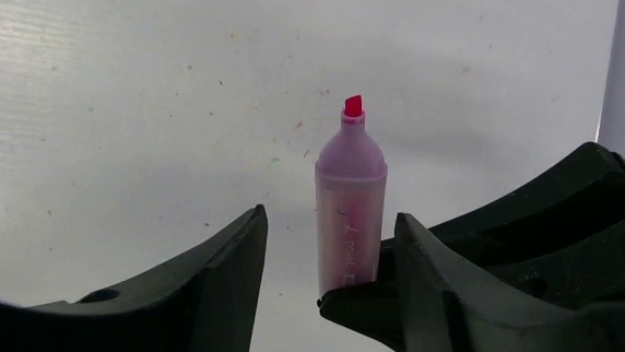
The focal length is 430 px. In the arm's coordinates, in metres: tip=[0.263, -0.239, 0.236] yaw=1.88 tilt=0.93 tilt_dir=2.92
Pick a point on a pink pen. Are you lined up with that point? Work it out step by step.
Pink pen: pixel (351, 166)
Spot straight below the gripper: (331, 220)
Offset right in the image ~ -0.001 m
Offset up in the image ~ 0.020 m
Image right, in the arm's axes = (cos(yaw), sin(yaw)) = (cos(1.88), sin(1.88)) = (-0.304, 0.953)
Image up, in the arm's axes = (-sin(yaw), cos(yaw)) = (-0.953, -0.304)
Move = offset right * image right + offset up * image up = -0.001 * (-0.304, 0.953) + 0.020 * (-0.953, -0.304) = (-0.019, -0.007) m
Target = tip + move = (0.263, -0.239) + (-0.019, -0.007) = (0.244, -0.246) m
Distance to move = sqrt((-0.019)**2 + (-0.007)**2) = 0.02025 m
Lined up (within 0.02 m)? 0.02025 >= 0.02, so no
